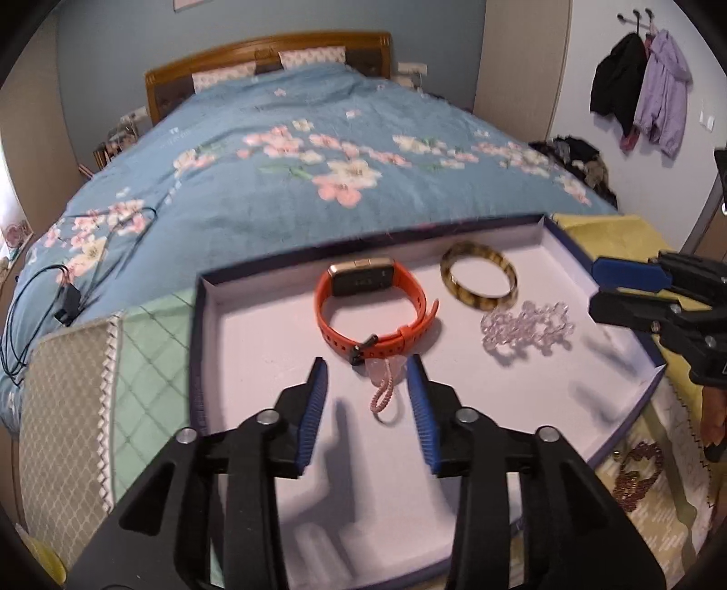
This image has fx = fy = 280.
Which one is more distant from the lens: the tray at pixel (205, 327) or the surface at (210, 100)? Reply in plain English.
The surface at (210, 100), I'd say.
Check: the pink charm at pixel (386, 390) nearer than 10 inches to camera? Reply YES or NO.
YES
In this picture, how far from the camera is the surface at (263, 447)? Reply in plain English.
Somewhere near 2.4 inches.
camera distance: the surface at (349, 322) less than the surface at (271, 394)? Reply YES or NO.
NO
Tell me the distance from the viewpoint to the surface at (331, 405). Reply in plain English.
The camera is 5.4 inches from the surface at (331, 405).
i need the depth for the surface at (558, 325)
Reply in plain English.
It's 6.7 inches away.
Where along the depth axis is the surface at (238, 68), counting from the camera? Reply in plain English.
That's 47.5 inches.
